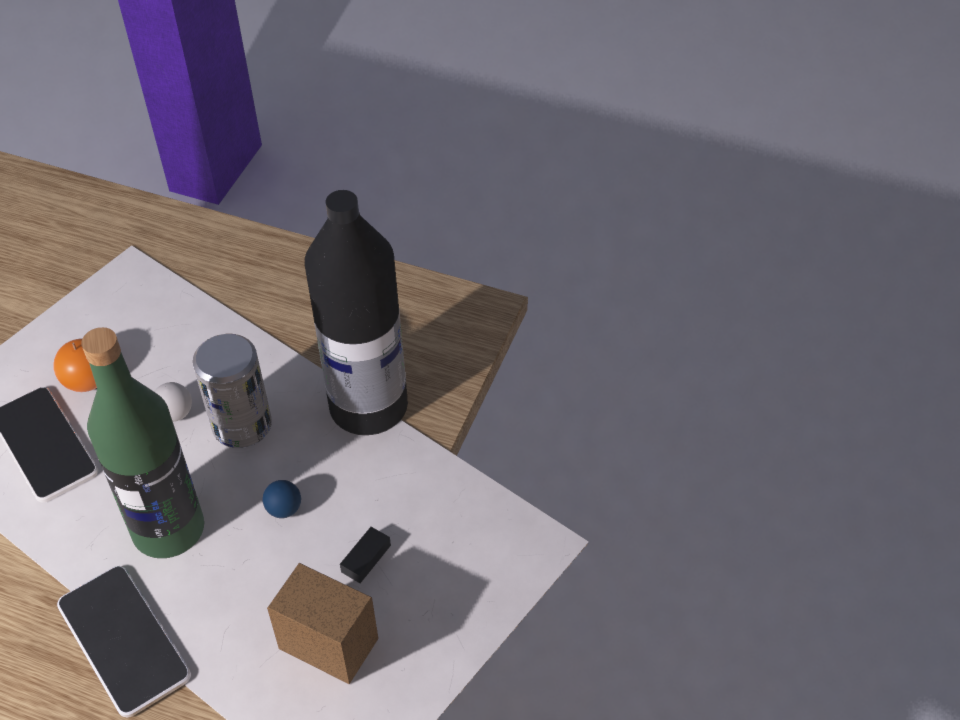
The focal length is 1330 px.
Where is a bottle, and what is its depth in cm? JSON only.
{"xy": [357, 319], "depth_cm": 130.4}
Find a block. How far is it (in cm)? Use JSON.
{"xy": [365, 554], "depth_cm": 133.8}
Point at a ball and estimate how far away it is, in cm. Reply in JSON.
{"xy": [175, 399], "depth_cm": 143.8}
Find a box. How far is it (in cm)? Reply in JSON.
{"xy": [323, 622], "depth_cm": 121.6}
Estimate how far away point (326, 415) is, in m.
1.470
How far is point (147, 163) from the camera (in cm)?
285.2
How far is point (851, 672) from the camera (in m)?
2.082
